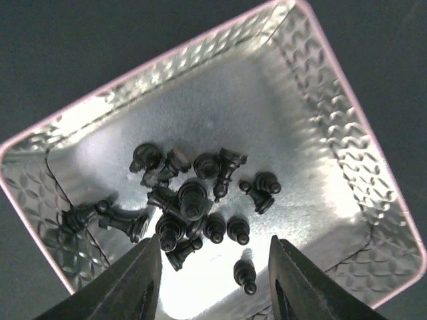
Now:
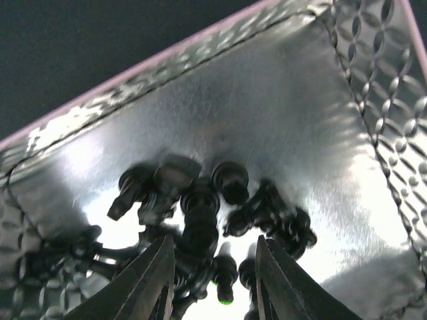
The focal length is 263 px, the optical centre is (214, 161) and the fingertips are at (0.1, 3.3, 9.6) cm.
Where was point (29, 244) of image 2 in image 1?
[63, 204]
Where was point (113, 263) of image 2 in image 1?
[128, 219]
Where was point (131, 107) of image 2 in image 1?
[142, 99]
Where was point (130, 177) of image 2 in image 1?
[141, 150]
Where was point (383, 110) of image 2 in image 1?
[330, 119]
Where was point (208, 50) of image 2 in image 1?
[198, 56]
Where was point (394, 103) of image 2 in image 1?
[336, 113]
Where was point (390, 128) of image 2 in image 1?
[337, 131]
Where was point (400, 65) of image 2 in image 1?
[334, 88]
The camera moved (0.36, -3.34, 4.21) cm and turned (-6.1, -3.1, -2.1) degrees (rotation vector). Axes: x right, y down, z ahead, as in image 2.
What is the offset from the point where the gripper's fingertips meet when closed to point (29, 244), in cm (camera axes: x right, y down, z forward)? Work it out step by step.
In image 1: (63, 204)
Lens distortion: small
Corrected for the turn = (63, 204) rotated by (6.1, 3.1, 2.1) degrees = (82, 170)
Parallax in y = 170 - 244 = -74 px
Pixels from centre = 170 - 161 = 9 px
Depth = (focal length * move down - pixels from centre * move ahead) / parallax = (263 * (-3.34) - 9 * 4.21) / (-74) = (-878.42 - 37.89) / (-74) = -916.31 / (-74) = 12.4 cm
Right of the camera = (x - centre x) * depth / focal length = (29 - 214) * 12.4 / 263 = -8.7 cm
Down from the camera = (y - centre y) * depth / focal length = (244 - 161) * 12.4 / 263 = 3.9 cm
From the fingertips = (right, down, depth) - fingertips = (-8.7, 3.9, 12.4) - (0.1, 3.3, 9.6) = (-8.8, 0.6, 2.8) cm
Between the fingers? no
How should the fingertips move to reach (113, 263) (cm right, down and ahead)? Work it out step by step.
In image 1: (128, 219)
Lens distortion: small
Corrected for the turn = (128, 219) rotated by (6.1, 3.1, 2.1) degrees = (143, 187)
Parallax in y = 187 - 263 = -76 px
Pixels from centre = 187 - 161 = 26 px
Depth = (focal length * move down - pixels from centre * move ahead) / parallax = (263 * (-3.34) - 26 * 4.21) / (-76) = (-878.42 - 109.46) / (-76) = -987.88 / (-76) = 13.0 cm
Right of the camera = (x - centre x) * depth / focal length = (113 - 214) * 13.0 / 263 = -5.0 cm
Down from the camera = (y - centre y) * depth / focal length = (263 - 161) * 13.0 / 263 = 5.0 cm
From the fingertips = (right, down, depth) - fingertips = (-5.0, 5.0, 13.0) - (0.1, 3.3, 9.6) = (-5.1, 1.7, 3.4) cm
Between the fingers? no
